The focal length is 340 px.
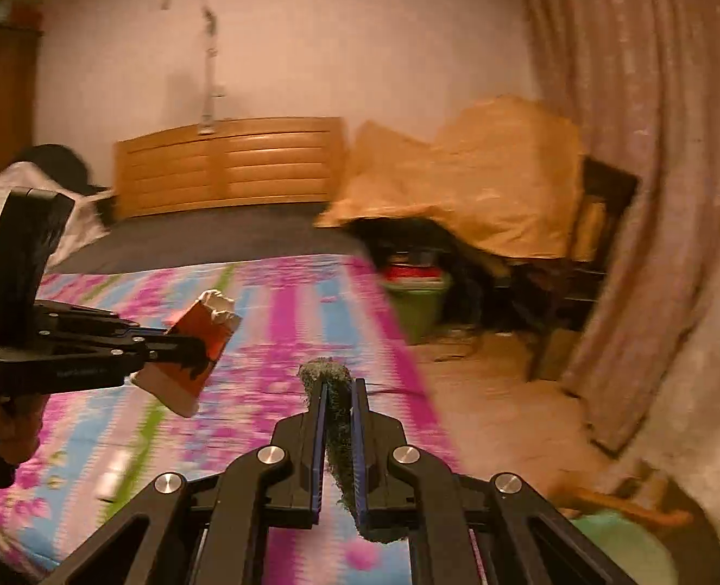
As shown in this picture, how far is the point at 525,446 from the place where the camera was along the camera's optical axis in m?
0.996

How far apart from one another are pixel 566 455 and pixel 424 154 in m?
1.546

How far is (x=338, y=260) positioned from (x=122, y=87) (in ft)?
6.304

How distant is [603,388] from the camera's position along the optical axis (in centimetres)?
100.5

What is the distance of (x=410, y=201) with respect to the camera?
1.398 meters

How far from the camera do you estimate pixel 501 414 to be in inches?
45.27

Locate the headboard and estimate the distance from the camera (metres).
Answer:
[231,163], 1.770 metres

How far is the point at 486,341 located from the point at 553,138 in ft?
3.586

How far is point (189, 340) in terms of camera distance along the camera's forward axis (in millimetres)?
198

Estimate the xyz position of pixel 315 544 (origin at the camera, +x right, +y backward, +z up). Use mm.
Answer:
(-43, -281, -270)

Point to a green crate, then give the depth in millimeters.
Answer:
(418,293), 1398 millimeters

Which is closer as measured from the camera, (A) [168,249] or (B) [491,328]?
(A) [168,249]

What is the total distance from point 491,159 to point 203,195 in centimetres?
162.3

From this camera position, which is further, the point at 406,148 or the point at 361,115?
the point at 361,115

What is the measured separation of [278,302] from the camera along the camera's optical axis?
819mm

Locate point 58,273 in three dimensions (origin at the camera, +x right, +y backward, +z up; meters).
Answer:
(-1.262, -0.977, 0.097)

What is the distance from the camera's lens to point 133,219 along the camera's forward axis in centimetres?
169.9

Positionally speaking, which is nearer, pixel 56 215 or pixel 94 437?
pixel 56 215

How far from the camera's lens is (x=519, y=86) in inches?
69.61
